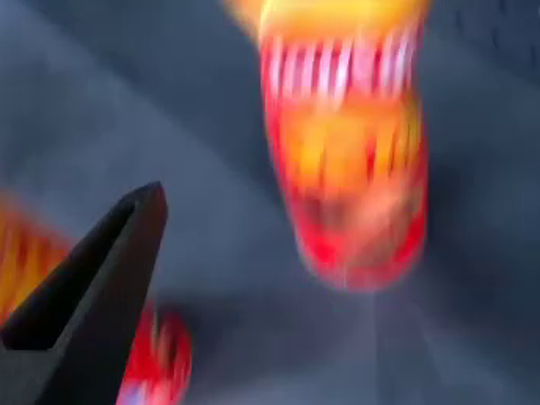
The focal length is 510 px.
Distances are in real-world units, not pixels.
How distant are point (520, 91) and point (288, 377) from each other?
0.662 ft

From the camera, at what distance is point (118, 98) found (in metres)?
0.340

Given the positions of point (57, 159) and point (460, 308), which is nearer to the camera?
point (460, 308)

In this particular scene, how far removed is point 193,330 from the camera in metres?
0.254

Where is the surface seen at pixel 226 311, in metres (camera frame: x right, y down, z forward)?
(-0.021, 0.054, 0.255)

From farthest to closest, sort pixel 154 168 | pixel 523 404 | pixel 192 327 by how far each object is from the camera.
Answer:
pixel 154 168 > pixel 192 327 > pixel 523 404

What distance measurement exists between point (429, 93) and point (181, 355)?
19.5 centimetres

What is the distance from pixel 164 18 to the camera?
1.207ft

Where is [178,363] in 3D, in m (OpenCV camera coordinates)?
(-0.041, 0.073, 0.236)

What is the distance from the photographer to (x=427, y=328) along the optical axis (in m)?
0.232

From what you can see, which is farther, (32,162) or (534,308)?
(32,162)

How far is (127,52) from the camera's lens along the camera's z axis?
359mm

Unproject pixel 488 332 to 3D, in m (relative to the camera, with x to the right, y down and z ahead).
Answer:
(0.100, 0.059, 0.226)

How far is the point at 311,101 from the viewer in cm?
12.7

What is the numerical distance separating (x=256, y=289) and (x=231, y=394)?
0.051 m

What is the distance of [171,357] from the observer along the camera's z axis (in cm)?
23.1

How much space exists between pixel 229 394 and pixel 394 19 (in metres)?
0.186

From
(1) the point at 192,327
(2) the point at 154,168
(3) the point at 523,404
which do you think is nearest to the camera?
(3) the point at 523,404

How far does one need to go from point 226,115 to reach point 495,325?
189 millimetres

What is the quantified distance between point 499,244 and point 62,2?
347 mm

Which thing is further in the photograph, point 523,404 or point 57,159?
point 57,159

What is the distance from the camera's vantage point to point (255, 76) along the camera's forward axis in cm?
32.6

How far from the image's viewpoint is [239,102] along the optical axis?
0.317 m
